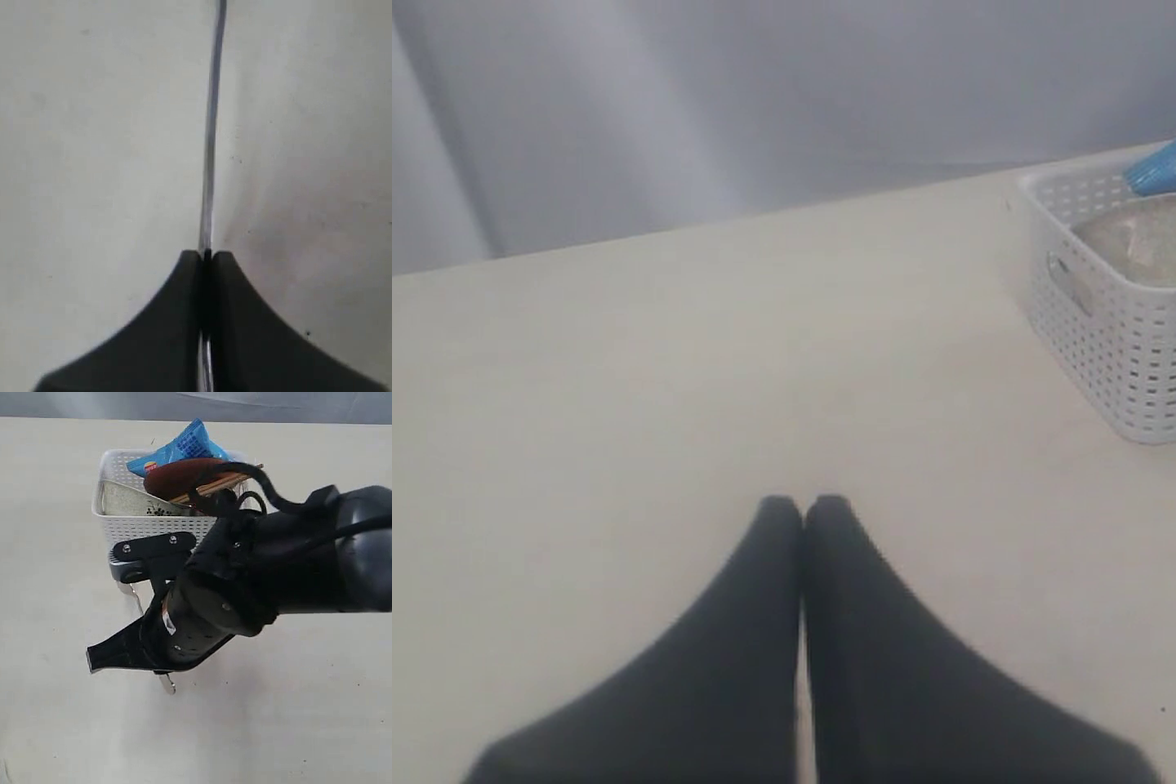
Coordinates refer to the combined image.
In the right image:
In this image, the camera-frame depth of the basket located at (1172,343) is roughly 36.3 centimetres.
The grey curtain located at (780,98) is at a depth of 74.2 centimetres.
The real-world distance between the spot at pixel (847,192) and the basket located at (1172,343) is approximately 50.5 centimetres.
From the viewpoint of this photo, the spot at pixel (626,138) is 72.9 centimetres away.
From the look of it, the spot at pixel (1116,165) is 48.0 centimetres from the camera.
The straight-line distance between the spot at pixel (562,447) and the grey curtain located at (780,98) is 42.4 centimetres.
